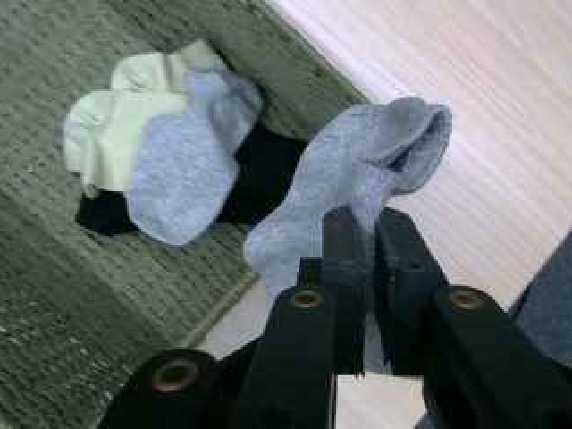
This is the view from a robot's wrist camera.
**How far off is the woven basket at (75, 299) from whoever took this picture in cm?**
31.1

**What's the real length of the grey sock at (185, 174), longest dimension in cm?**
12.9

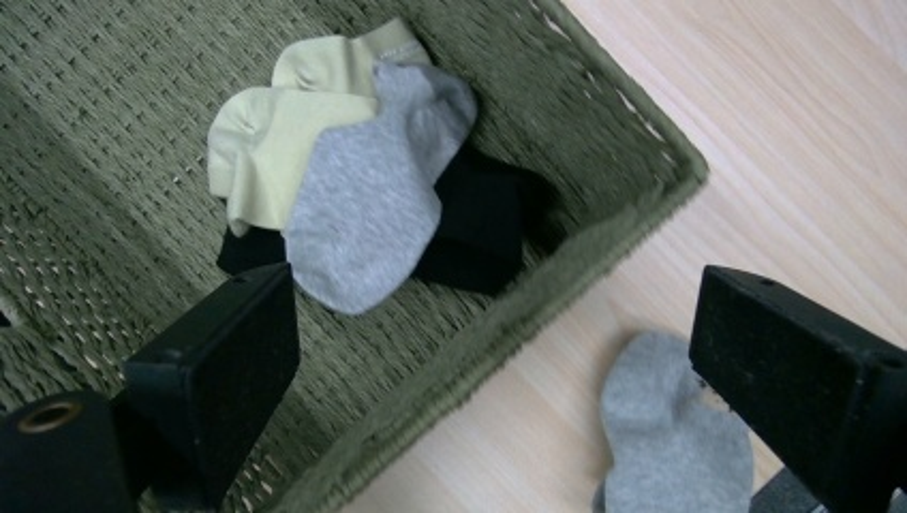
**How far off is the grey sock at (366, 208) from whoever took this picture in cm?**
22.2

